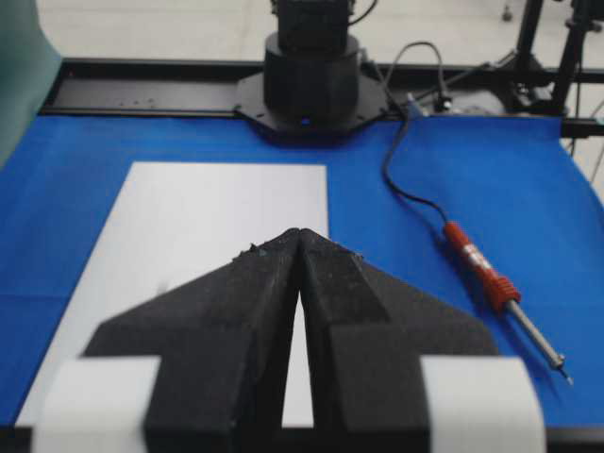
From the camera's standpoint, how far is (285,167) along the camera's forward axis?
2.162 ft

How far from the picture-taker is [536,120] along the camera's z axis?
2.367 feet

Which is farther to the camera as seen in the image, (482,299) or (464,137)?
(464,137)

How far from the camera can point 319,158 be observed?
67.8 cm

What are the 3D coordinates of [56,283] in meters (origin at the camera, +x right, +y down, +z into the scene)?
(-0.198, 0.051, 0.503)

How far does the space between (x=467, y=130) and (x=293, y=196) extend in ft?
0.859

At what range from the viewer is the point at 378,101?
29.74 inches

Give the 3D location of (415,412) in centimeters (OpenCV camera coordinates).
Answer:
(1.3, 2.0, 6.3)

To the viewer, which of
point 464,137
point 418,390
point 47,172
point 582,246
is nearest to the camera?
point 418,390

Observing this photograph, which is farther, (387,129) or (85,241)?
(387,129)

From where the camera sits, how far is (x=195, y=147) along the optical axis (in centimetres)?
69.7

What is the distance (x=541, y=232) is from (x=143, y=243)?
1.209ft

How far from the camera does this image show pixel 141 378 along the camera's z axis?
0.219 ft

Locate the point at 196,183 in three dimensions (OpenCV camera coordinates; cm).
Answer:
(-10.0, -4.1, 63.0)

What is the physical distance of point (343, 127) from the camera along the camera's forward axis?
698 millimetres

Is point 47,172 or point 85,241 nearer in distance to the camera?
point 85,241

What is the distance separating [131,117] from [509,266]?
491mm

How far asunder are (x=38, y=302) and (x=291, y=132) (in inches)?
13.30

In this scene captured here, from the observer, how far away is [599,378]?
0.422m

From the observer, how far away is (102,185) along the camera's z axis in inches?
24.81

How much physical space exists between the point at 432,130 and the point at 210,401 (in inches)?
27.82

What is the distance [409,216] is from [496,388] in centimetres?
52.7

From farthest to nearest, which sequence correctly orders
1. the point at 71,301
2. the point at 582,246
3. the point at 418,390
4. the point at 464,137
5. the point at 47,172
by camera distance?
the point at 464,137 → the point at 47,172 → the point at 582,246 → the point at 71,301 → the point at 418,390
